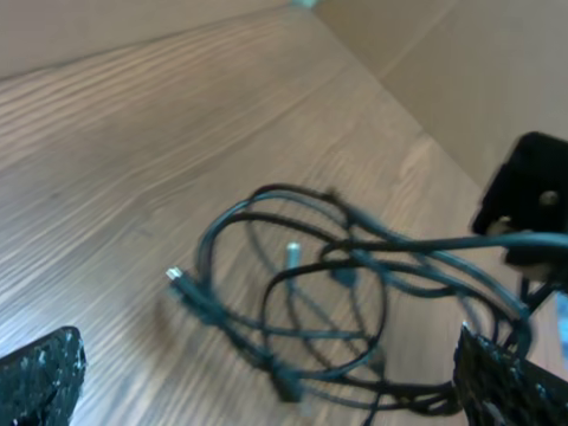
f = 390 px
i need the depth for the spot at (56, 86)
14.0 inches

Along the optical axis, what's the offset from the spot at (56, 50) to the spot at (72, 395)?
-10.5 inches

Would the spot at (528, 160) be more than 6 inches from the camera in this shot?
Yep

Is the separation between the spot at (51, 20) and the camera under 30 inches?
Yep

